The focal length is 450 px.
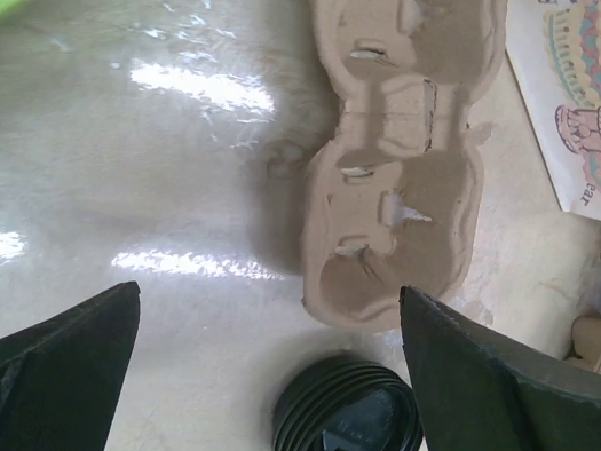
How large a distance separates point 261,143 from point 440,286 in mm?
123

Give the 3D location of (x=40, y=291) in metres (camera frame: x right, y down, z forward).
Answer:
(-0.119, 0.030, 0.201)

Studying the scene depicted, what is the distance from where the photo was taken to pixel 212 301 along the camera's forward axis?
236 millimetres

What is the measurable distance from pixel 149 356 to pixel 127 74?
0.139 metres

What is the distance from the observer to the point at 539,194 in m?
0.315

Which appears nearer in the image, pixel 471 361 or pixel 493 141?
pixel 471 361

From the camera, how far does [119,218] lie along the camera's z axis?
20.7 centimetres

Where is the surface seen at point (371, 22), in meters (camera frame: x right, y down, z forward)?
(0.037, -0.106, 0.231)

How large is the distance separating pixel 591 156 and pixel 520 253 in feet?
0.263

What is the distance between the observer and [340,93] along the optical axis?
7.46 inches

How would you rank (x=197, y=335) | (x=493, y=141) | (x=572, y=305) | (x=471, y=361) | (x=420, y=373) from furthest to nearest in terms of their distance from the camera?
(x=572, y=305) > (x=493, y=141) > (x=197, y=335) > (x=420, y=373) > (x=471, y=361)

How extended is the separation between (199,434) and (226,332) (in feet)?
0.210

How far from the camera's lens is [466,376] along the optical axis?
0.311 ft

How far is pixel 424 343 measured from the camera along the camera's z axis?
0.123m

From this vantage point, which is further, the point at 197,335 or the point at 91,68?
the point at 197,335

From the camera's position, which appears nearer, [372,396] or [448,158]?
[448,158]

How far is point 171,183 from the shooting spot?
8.37 inches

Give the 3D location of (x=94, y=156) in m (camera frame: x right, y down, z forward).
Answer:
(-0.092, -0.031, 0.196)

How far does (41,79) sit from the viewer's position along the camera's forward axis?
181mm

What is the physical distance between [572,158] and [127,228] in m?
0.277

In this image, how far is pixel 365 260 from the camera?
0.839 ft

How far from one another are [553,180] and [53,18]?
314 mm

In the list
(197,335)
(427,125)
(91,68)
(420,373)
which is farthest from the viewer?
(197,335)
